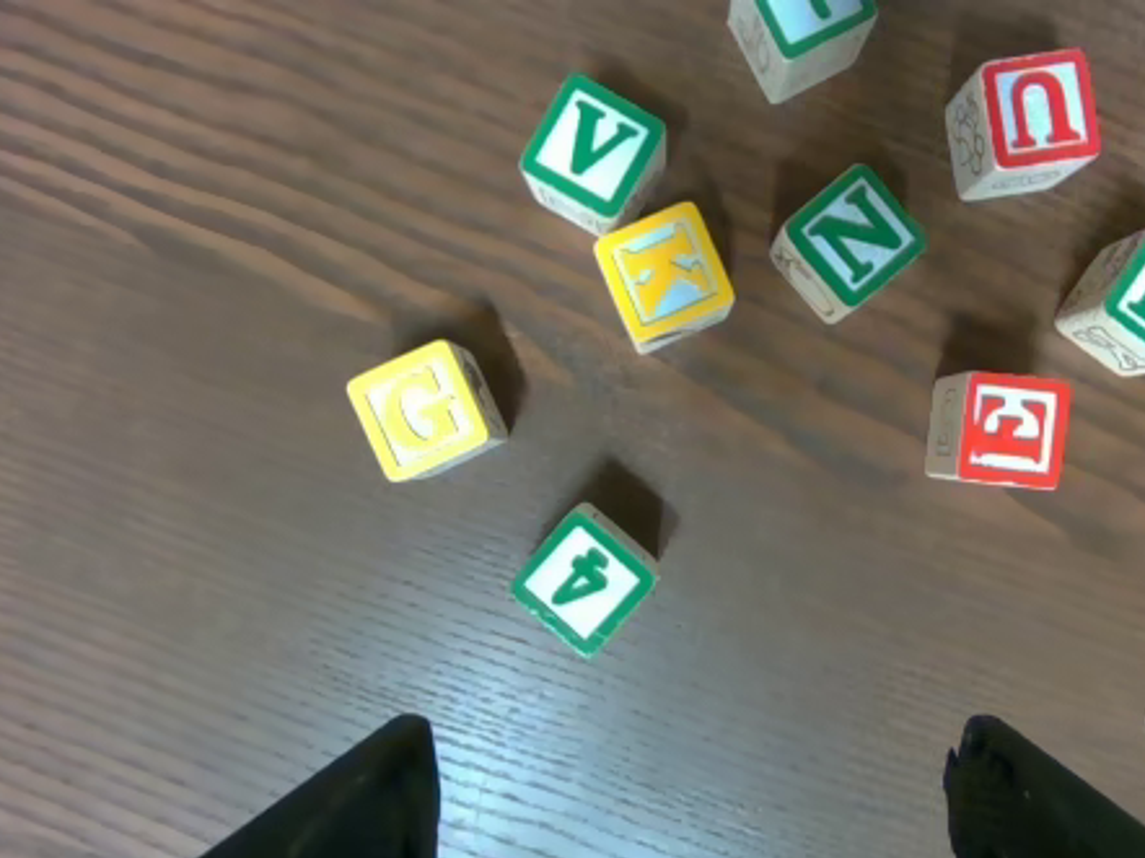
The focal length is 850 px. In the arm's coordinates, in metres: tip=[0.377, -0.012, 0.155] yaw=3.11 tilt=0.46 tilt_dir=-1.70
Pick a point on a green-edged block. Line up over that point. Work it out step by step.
Green-edged block: at (586, 581)
Where the gripper would land: (658, 593)
Gap right in the picture ≈ -0.019 m
Gap up in the picture ≈ 0.002 m
Picture right, in the arm's axes = (cos(yaw), sin(yaw)) = (cos(3.11), sin(3.11)) = (-1.000, 0.032)
Picture up, in the arm's axes = (-sin(yaw), cos(yaw)) = (-0.032, -1.000)
Move = gap right × picture right + gap up × picture up = -0.019 × (-1.000, 0.032) + 0.002 × (-0.032, -1.000) = (0.019, -0.003) m
Target = tip + move = (0.377, -0.012) + (0.019, -0.003) = (0.396, -0.015) m
Length of the move = √(0.019² + (-0.003)²) = 0.019 m
Already lined up (within 0.02 m)? 0.019 < 0.02, so yes
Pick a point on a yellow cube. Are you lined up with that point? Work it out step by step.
Yellow cube: at (661, 263)
Where the gripper would land: (658, 593)
Gap right in the picture ≈ -0.001 m
Gap up in the picture ≈ 0.089 m
Picture right, in the arm's axes = (cos(yaw), sin(yaw)) = (cos(3.11), sin(3.11)) = (-1.000, 0.032)
Picture up, in the arm's axes = (-sin(yaw), cos(yaw)) = (-0.032, -1.000)
Move = gap right × picture right + gap up × picture up = -0.001 × (-1.000, 0.032) + 0.089 × (-0.032, -1.000) = (-0.002, -0.089) m
Target = tip + move = (0.377, -0.012) + (-0.002, -0.089) = (0.375, -0.101) m
Length of the move = √((-0.002)² + (-0.089)²) = 0.089 m
Lined up (within 0.02 m)? 0.089 ≥ 0.02, so no
